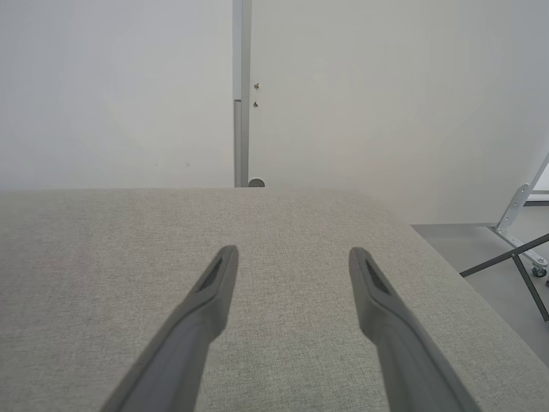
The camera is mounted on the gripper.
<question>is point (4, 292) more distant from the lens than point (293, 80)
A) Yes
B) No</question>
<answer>B) No</answer>
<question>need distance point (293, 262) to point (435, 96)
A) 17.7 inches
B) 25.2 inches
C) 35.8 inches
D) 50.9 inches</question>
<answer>B) 25.2 inches</answer>
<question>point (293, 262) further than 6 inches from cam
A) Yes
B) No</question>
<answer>A) Yes</answer>
